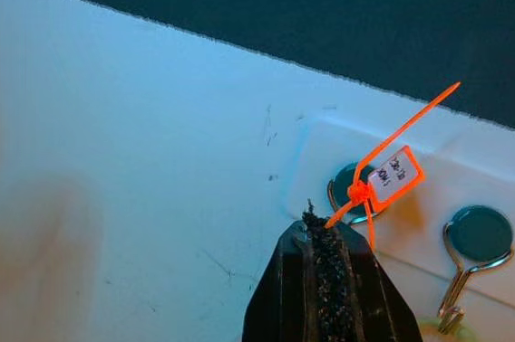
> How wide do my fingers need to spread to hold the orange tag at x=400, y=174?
1.5 cm
